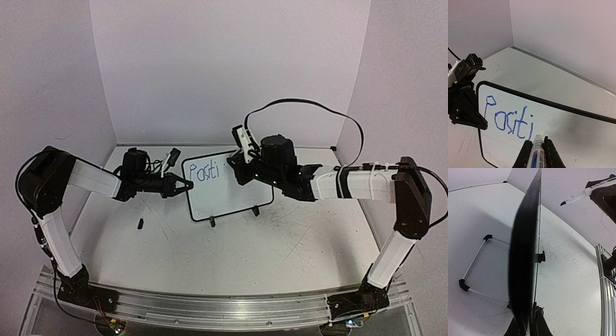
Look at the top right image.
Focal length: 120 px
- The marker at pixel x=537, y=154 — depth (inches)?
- approx. 2.8 in
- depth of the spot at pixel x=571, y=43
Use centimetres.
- approx. 48.3 cm
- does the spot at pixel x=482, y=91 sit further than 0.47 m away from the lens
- no
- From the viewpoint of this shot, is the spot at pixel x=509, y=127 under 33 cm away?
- yes
